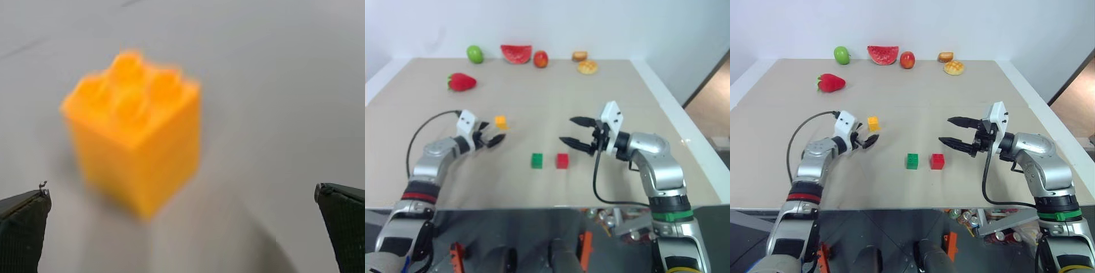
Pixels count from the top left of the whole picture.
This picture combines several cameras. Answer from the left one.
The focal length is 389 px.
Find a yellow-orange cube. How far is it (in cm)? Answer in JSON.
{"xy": [133, 131], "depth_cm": 10.9}
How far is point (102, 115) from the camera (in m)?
0.112
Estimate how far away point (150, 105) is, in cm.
11.3
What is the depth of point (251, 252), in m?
0.122
